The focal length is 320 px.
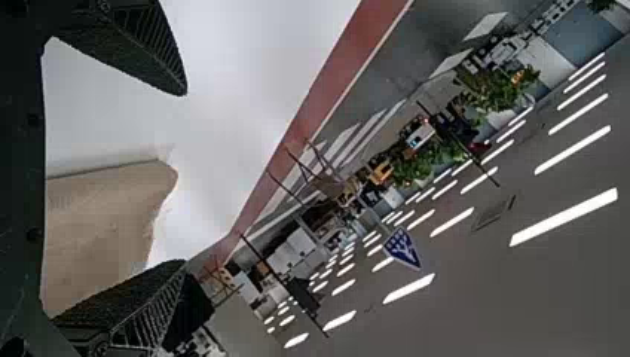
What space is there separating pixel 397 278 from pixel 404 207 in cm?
396.6

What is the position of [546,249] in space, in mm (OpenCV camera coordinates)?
(2581, 806, 3564)

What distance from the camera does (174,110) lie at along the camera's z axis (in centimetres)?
41.5

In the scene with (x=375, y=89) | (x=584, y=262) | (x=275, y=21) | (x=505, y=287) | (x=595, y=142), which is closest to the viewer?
(x=275, y=21)

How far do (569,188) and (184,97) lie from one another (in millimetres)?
5234

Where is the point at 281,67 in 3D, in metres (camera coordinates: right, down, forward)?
(-0.054, -0.175, 0.515)

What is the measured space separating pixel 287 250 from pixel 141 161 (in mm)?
8845

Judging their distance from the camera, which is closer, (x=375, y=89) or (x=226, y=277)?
(x=375, y=89)

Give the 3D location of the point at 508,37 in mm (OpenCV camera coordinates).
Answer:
(4948, -3556, 8144)

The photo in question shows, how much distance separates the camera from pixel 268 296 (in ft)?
30.43

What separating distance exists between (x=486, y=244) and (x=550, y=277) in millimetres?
1548

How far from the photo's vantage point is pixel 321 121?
375.3 cm

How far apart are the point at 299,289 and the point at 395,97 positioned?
3704mm

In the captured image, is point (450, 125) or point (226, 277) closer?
point (226, 277)

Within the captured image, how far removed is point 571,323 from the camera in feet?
8.43

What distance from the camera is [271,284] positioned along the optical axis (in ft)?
29.76

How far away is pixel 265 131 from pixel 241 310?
6.50 meters

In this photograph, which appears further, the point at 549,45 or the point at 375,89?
the point at 549,45

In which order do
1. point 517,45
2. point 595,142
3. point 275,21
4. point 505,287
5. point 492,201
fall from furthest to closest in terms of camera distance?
1. point 517,45
2. point 492,201
3. point 595,142
4. point 505,287
5. point 275,21

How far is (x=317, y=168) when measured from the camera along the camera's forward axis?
17.055 feet

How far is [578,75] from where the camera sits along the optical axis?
9025mm

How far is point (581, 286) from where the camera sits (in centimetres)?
277.9

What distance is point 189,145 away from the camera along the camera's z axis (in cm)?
50.6
